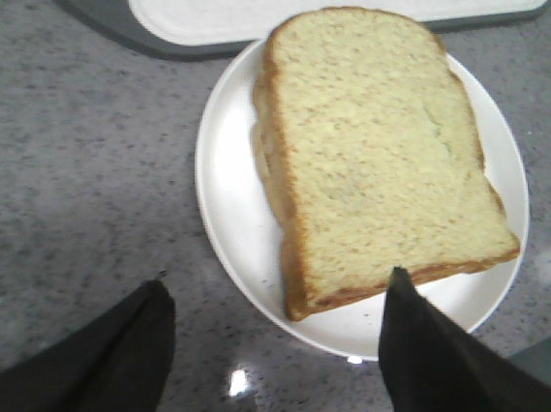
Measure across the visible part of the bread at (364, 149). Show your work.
Actual size ≈ 11.4 cm
Opposite edges: (261, 177), (475, 120)
Size in pixels = √((475 - 261)² + (177 - 120)²) = 221 px
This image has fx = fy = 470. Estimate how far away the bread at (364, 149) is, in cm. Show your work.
Depth = focal length × actual size / size in pixels = 470 × 11.4 / 221 = 24.2 cm
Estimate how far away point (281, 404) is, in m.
0.215
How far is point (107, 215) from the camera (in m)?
0.217
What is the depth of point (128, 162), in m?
0.226
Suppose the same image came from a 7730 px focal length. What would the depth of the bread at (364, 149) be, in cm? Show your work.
Depth = focal length × actual size / size in pixels = 7730 × 11.4 / 221 = 398.7 cm
